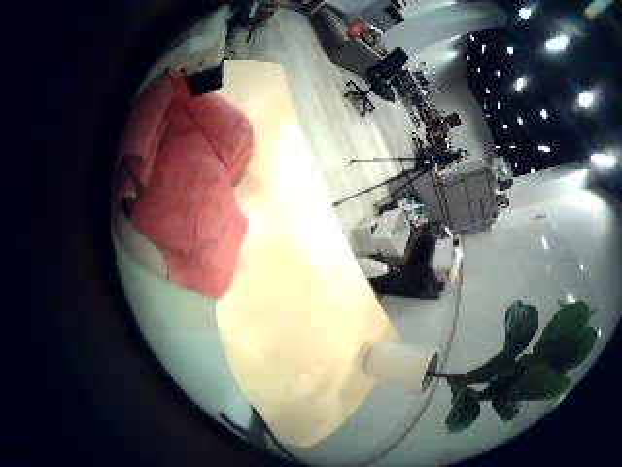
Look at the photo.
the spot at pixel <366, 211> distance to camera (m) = 1.69
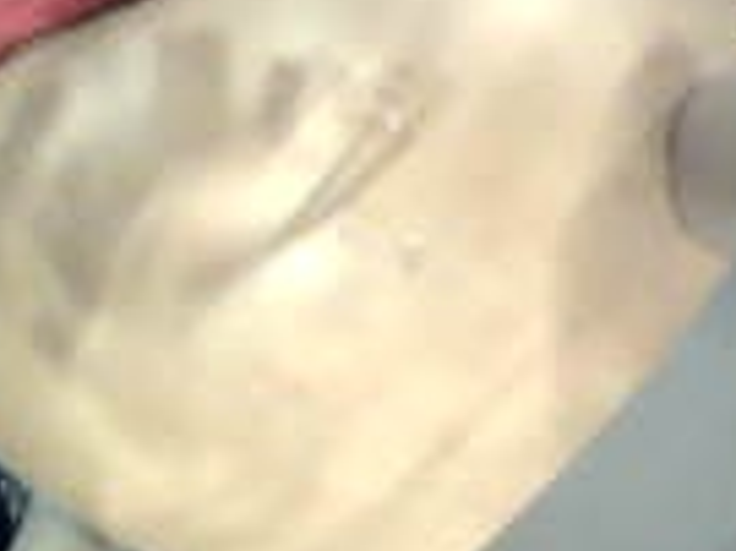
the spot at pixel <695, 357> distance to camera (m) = 0.64
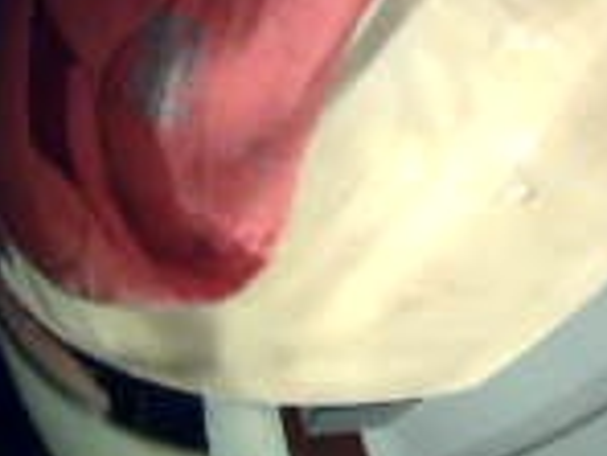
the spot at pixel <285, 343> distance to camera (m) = 0.25
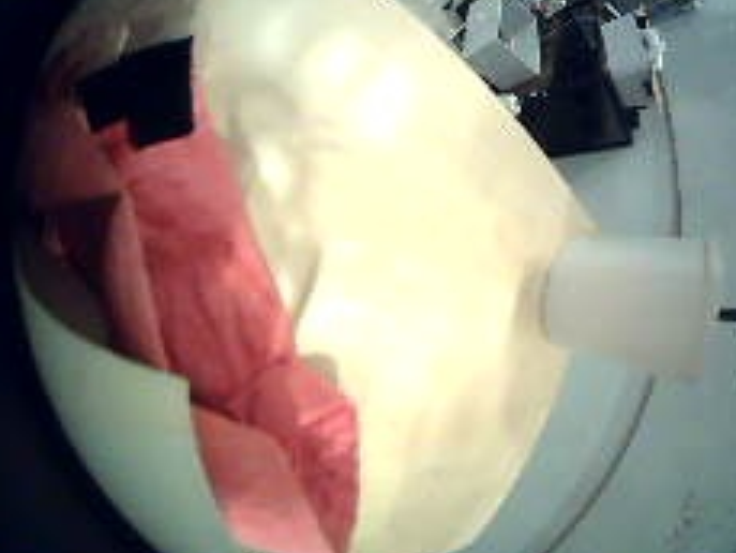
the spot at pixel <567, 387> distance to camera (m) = 0.61
